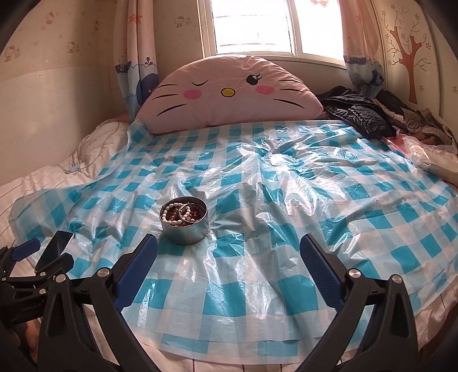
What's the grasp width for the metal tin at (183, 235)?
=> Around 9.0 cm.
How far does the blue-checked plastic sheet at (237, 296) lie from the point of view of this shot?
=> Around 20.1 cm.
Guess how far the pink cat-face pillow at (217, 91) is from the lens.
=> Around 84.4 cm.
